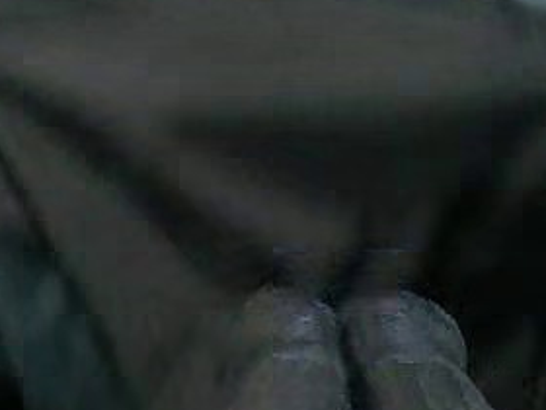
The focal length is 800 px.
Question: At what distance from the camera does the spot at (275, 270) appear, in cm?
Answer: 24.1 cm

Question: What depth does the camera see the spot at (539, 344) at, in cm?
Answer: 24.9 cm

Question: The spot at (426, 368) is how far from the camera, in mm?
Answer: 74 mm

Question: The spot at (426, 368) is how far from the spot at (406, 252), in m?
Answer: 0.173 m

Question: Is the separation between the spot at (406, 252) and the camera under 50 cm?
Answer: yes

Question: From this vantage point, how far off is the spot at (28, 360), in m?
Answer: 0.251 m

